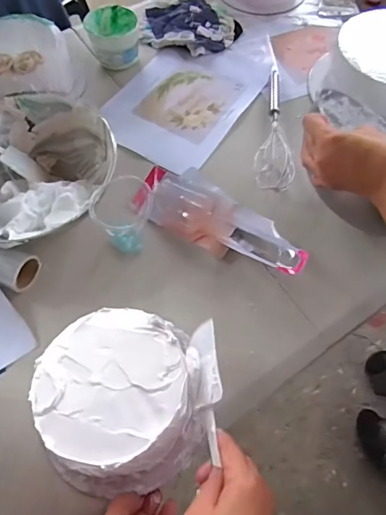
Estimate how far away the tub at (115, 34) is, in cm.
82.8
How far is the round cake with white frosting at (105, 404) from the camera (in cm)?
49.2
